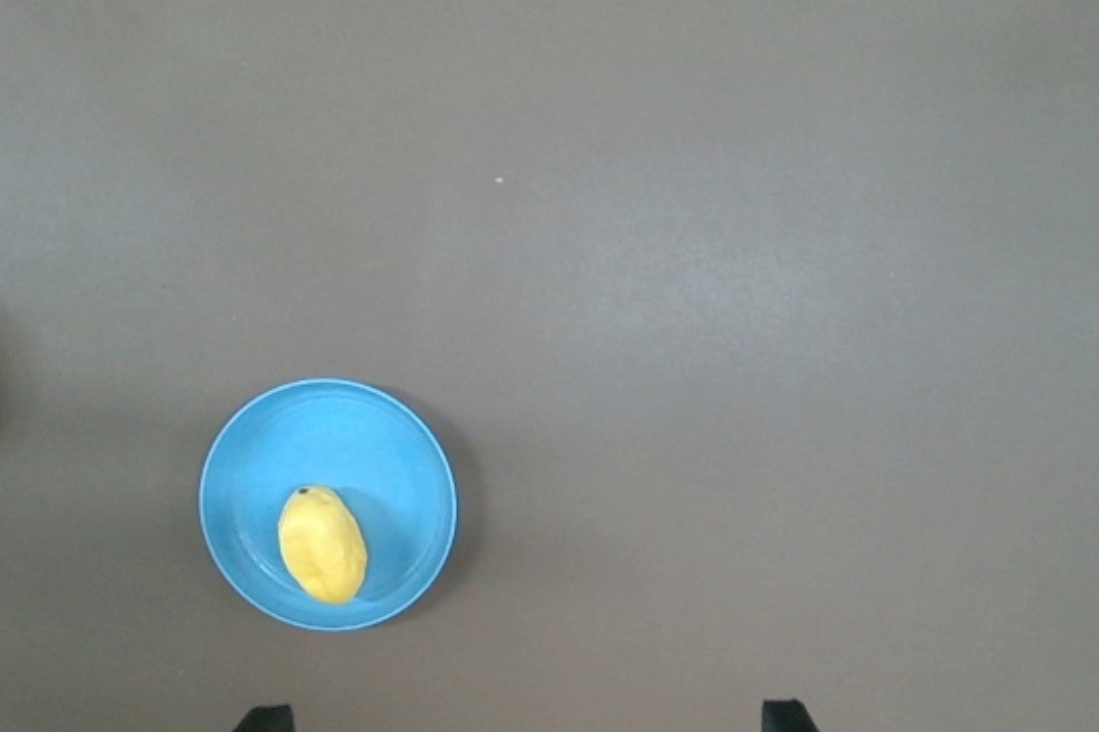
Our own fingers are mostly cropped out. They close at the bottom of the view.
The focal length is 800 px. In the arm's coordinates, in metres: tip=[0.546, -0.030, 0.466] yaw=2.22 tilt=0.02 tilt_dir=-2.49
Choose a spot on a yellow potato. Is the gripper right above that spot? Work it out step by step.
Yellow potato: at (324, 553)
Spot straight below the gripper: (563, 447)
Error right in the image ~ -0.172 m
Error up in the image ~ -0.066 m
Image right, in the arm's axes = (cos(yaw), sin(yaw)) = (cos(2.22), sin(2.22)) = (-0.605, 0.797)
Image up, in the arm's axes = (-sin(yaw), cos(yaw)) = (-0.797, -0.605)
Move = error right * image right + error up * image up = -0.172 * (-0.605, 0.797) + (-0.066) * (-0.797, -0.605) = (0.157, -0.097) m
Target = tip + move = (0.546, -0.030) + (0.157, -0.097) = (0.703, -0.127) m
Length of the move = sqrt(0.157**2 + (-0.097)**2) = 0.185 m
Lined up (within 0.02 m)? 0.185 >= 0.02, so no
